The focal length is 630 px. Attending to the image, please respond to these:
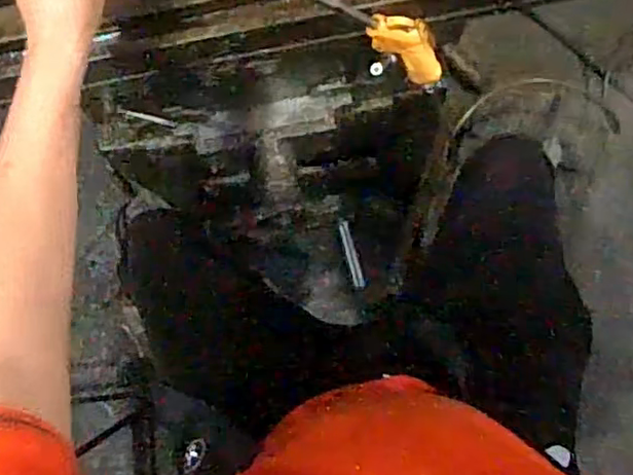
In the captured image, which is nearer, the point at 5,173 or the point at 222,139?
the point at 5,173

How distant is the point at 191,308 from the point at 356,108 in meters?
0.28

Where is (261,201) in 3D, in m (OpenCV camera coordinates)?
(-0.060, -0.039, 0.675)

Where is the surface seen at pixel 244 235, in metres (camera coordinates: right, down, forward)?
(-0.079, -0.002, 0.684)

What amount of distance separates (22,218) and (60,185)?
3.6 centimetres

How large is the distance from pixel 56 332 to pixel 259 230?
0.31 metres

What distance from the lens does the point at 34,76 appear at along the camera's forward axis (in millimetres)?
390

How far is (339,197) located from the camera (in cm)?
69.3

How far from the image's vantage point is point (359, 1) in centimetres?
50.0

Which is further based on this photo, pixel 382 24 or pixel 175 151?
pixel 175 151

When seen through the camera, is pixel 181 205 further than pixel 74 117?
Yes

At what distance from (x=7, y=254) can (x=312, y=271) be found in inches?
14.67

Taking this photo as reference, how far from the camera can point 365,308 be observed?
71.6 cm

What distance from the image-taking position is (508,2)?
0.52 meters

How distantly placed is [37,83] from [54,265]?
11.5 cm

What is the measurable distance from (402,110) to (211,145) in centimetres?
21.0

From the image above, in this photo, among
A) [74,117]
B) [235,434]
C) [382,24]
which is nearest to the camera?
[74,117]

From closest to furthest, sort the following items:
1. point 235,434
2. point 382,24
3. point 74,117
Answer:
point 74,117 → point 382,24 → point 235,434

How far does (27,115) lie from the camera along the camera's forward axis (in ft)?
1.26

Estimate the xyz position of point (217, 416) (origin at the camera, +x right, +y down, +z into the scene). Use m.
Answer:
(-0.107, 0.191, 0.675)

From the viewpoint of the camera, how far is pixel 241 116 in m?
0.66

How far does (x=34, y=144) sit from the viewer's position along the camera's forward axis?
15.21 inches

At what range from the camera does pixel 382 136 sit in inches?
27.07
